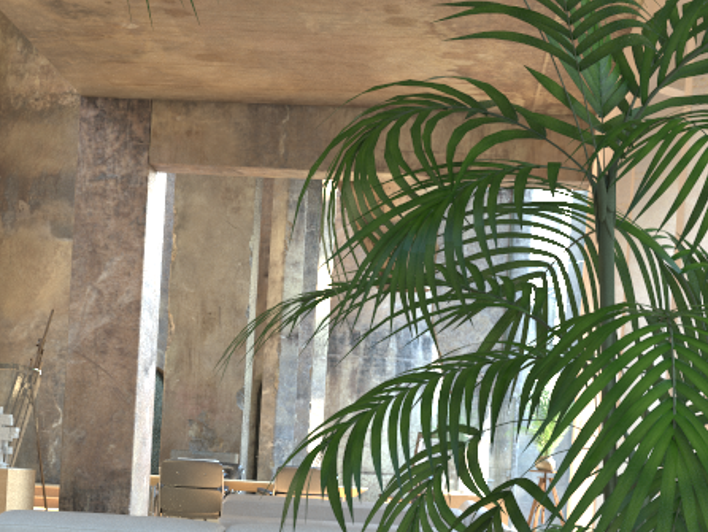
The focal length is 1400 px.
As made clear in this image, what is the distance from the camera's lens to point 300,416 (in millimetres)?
19545

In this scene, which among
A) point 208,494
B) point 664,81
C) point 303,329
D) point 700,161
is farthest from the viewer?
point 303,329

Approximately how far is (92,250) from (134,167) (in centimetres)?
77

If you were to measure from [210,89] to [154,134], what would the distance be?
690 millimetres

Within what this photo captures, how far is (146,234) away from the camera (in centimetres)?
1192

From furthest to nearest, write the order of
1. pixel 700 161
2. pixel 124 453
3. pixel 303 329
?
pixel 303 329 → pixel 124 453 → pixel 700 161

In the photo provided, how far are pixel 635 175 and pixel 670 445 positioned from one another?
745 centimetres

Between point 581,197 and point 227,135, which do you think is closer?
point 581,197

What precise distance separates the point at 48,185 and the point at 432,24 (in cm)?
1728

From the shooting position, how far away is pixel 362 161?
218 centimetres

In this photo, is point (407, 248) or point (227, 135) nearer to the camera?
point (407, 248)

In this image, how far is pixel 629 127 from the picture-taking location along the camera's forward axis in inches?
76.3

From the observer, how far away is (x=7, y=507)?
10.7 meters

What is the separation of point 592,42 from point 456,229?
0.29 metres

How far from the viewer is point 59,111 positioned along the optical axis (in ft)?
85.5

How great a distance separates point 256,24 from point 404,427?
27.6 feet

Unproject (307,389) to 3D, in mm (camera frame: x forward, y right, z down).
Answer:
(19663, -659, 1730)

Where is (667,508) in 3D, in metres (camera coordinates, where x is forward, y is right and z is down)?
(1.46, 0.33, 0.25)

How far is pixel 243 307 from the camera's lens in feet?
61.6

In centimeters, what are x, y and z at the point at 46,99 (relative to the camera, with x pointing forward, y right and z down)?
(2614, -557, -296)

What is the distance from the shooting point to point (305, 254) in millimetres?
19816

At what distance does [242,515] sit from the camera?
625 centimetres

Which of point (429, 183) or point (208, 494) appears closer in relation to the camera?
point (429, 183)
